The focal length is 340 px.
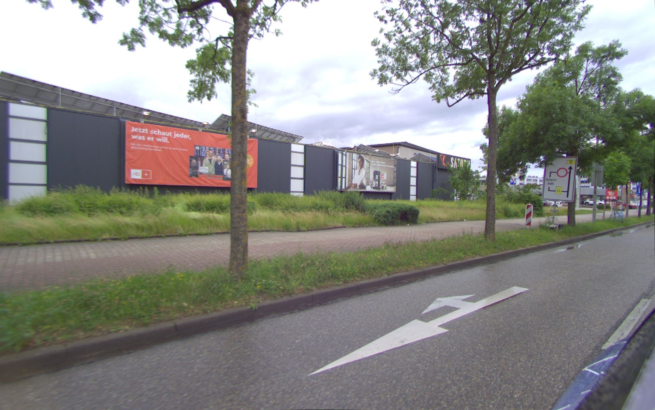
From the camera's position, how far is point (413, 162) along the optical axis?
3665cm

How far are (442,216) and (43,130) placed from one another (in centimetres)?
2141

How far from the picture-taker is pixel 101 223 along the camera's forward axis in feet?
31.3

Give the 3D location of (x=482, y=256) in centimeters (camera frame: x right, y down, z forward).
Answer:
(424, 140, 900)

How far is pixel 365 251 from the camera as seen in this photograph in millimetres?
8085

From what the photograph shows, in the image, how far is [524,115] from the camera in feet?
62.1

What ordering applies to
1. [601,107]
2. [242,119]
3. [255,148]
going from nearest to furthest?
1. [242,119]
2. [601,107]
3. [255,148]

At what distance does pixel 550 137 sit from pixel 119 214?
17985mm

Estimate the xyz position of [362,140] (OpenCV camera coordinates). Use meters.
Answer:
(3.70, -5.49, 31.71)

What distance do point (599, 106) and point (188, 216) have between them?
60.7 ft

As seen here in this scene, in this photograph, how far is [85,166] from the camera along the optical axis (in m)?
17.2

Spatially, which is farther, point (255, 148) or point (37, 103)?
point (255, 148)

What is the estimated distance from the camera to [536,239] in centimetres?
1211

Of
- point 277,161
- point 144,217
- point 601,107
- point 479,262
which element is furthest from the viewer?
point 277,161

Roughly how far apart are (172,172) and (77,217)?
33.8ft

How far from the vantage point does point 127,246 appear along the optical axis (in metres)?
8.26

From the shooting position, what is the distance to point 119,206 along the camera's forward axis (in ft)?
38.7

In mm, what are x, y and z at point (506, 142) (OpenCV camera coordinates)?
(9666, -2947, 17853)

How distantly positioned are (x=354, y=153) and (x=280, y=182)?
7.90 meters

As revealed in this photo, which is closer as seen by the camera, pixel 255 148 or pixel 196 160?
pixel 196 160

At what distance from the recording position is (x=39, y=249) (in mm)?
7392

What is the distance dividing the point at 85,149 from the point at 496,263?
62.4 feet

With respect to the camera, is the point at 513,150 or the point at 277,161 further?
the point at 277,161
